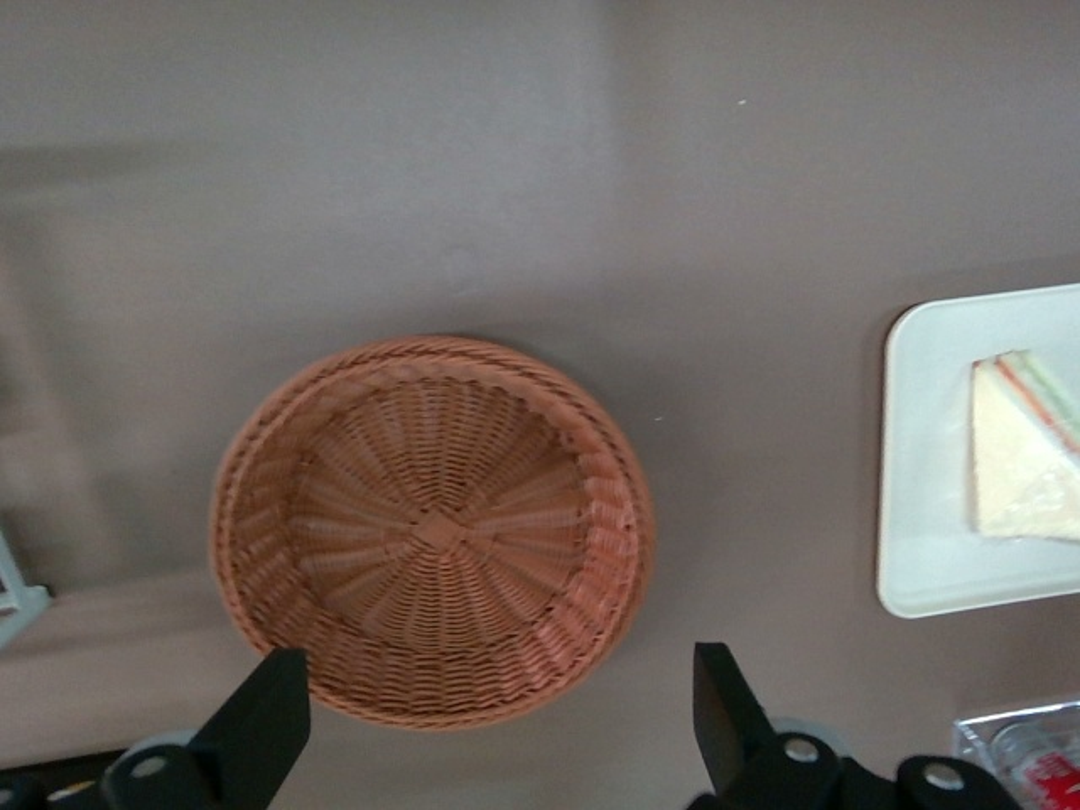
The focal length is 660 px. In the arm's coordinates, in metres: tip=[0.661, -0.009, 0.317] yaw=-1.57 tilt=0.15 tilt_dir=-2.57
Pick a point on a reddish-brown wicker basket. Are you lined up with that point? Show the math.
Reddish-brown wicker basket: at (432, 522)
Spot straight below the gripper: (489, 374)
Gap right in the image ≈ -0.045 m
Gap up in the image ≈ -0.119 m
Image right, in the arm's axes = (cos(yaw), sin(yaw)) = (cos(-1.57), sin(-1.57)) = (0.001, -1.000)
Image up, in the arm's axes = (-sin(yaw), cos(yaw)) = (1.000, 0.001)
Move = gap right × image right + gap up × image up = -0.045 × (0.001, -1.000) + (-0.119) × (1.000, 0.001) = (-0.119, 0.045) m
Target = tip + move = (0.661, -0.009) + (-0.119, 0.045) = (0.542, 0.036) m
Length of the move = √((-0.119)² + 0.045²) = 0.127 m
Lined up (within 0.02 m)? 0.127 ≥ 0.02, so no
